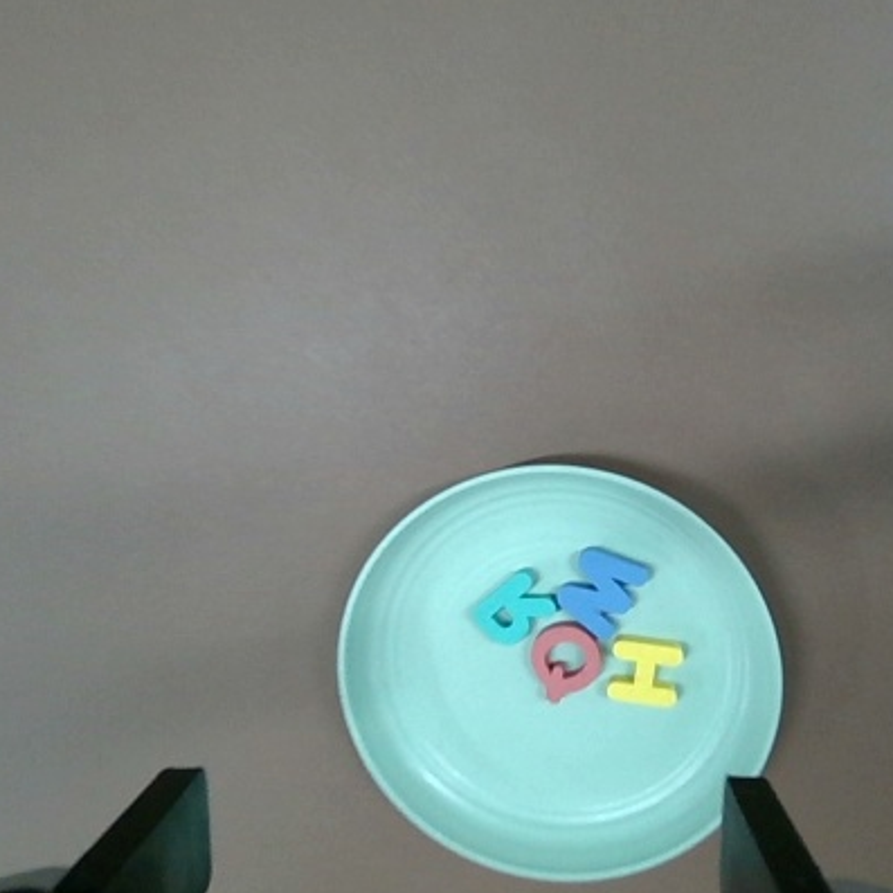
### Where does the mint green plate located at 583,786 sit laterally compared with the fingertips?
Taken left-right from the claw, the mint green plate located at 583,786 is located 40 mm to the right.

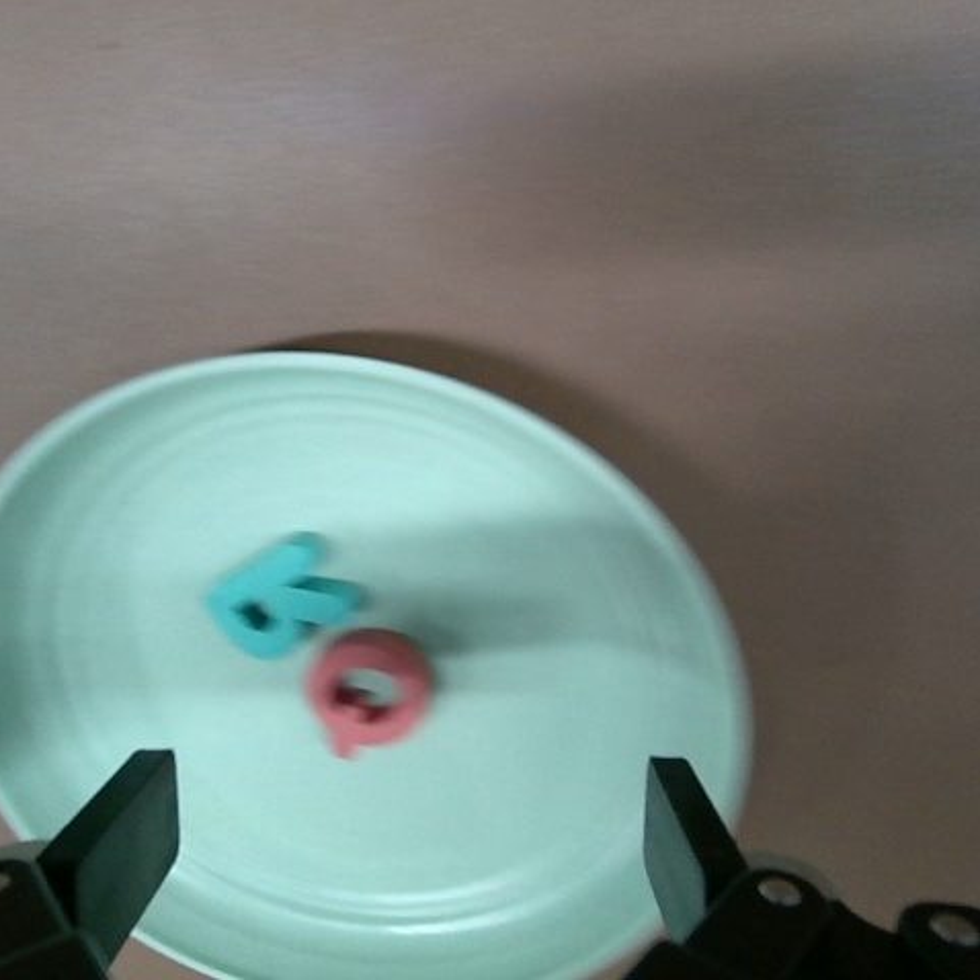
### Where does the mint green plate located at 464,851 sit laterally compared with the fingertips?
Taken left-right from the claw, the mint green plate located at 464,851 is located 10 mm to the right.

